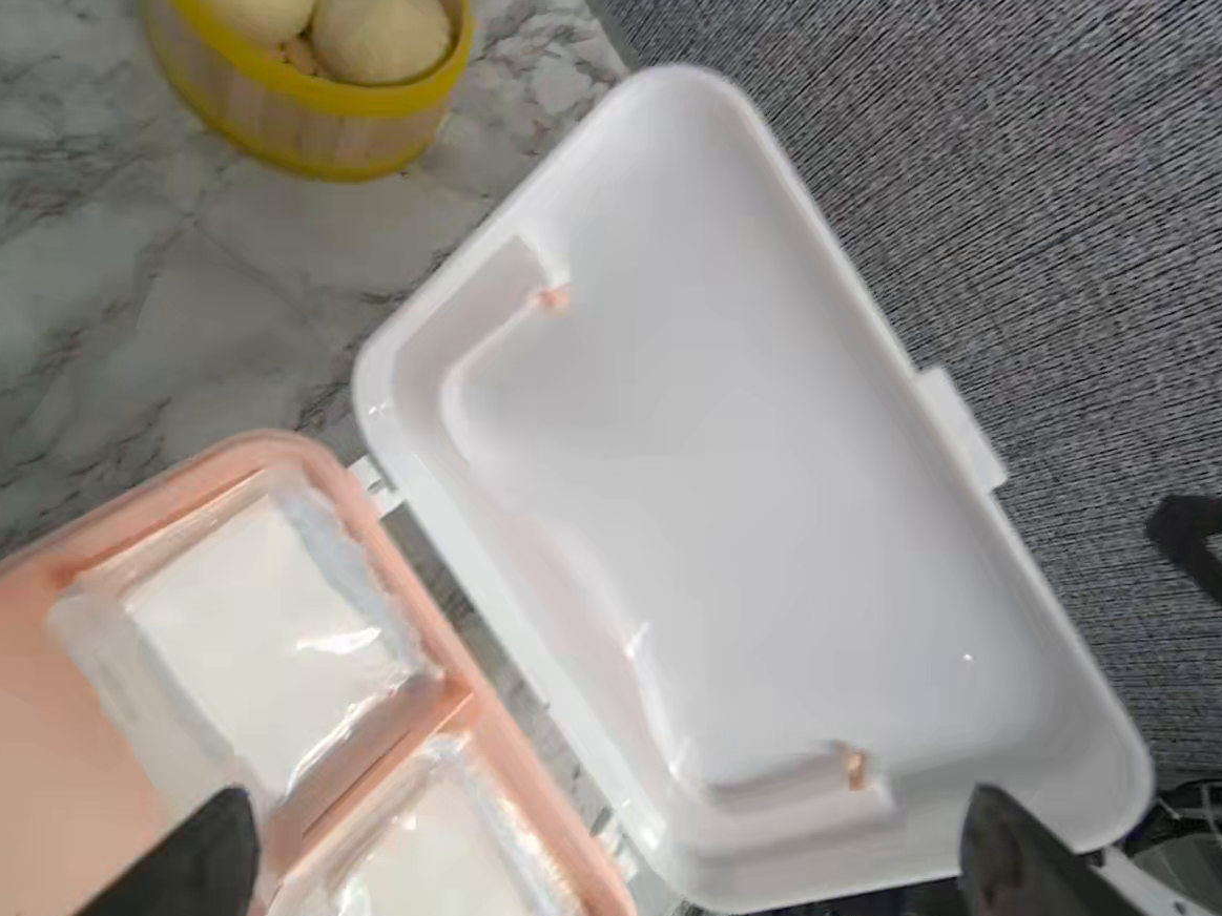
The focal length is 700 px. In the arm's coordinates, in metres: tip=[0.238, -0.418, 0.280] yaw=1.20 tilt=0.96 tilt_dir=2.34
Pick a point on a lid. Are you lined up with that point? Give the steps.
Lid: at (692, 478)
Where the gripper would land if lowered vertically: (336, 760)
Error right in the picture ≈ 0.076 m
Error up in the picture ≈ 0.076 m
Picture right, in the arm's axes = (cos(yaw), sin(yaw)) = (cos(1.20), sin(1.20)) = (0.362, 0.932)
Picture up, in the arm's axes = (-sin(yaw), cos(yaw)) = (-0.932, 0.362)
Move = error right × picture right + error up × picture up = 0.076 × (0.362, 0.932) + 0.076 × (-0.932, 0.362) = (-0.043, 0.098) m
Goal = tip + move = (0.238, -0.418) + (-0.043, 0.098) = (0.195, -0.320) m
Length of the move = √((-0.043)² + 0.098²) = 0.107 m
Lined up (within 0.02 m)? 0.107 ≥ 0.02, so no
